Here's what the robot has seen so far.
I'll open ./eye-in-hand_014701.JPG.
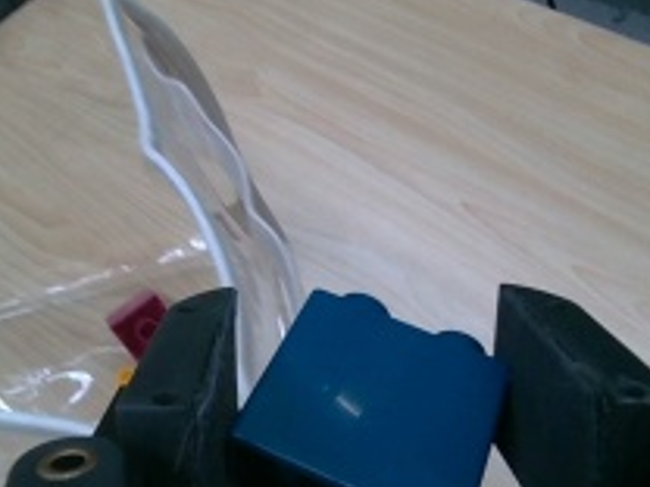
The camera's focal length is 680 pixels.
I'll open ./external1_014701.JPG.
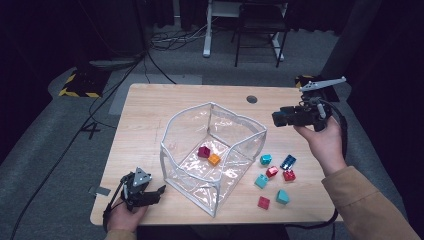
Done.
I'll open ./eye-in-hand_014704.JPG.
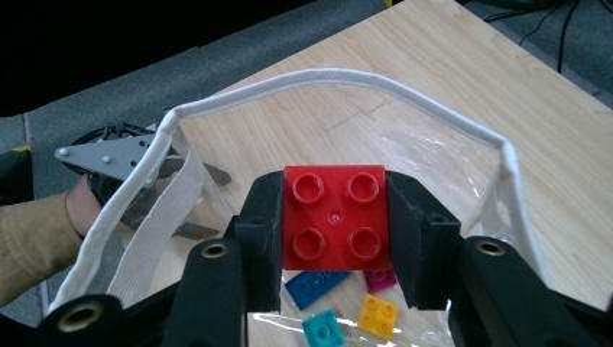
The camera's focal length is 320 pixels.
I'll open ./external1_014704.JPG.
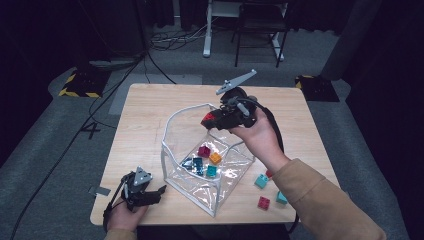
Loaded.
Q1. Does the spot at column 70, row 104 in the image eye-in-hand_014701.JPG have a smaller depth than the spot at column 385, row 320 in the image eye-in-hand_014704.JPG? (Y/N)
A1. N

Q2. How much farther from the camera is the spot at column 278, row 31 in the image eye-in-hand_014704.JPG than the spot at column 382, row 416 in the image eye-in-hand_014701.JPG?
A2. 1391 mm

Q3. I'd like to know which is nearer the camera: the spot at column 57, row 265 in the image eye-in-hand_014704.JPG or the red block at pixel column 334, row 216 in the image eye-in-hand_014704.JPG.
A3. the red block at pixel column 334, row 216 in the image eye-in-hand_014704.JPG

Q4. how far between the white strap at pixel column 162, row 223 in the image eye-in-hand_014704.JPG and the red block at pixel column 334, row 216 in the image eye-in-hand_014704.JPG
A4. approximately 153 mm

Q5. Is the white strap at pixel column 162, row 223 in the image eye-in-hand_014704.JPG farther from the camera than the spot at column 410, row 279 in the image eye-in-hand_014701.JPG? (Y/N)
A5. N

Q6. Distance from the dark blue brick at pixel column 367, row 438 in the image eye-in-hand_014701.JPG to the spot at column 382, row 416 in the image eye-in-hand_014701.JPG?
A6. approximately 4 mm

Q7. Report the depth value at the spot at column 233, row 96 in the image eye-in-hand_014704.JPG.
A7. approximately 195 mm

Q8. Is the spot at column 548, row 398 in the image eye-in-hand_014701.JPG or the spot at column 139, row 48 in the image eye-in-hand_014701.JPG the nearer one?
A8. the spot at column 548, row 398 in the image eye-in-hand_014701.JPG

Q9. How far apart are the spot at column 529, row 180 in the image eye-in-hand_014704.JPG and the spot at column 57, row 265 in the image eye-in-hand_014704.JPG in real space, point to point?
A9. approximately 550 mm

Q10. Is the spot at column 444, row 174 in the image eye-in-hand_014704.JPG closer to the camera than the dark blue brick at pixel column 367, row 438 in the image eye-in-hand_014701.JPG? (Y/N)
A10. N

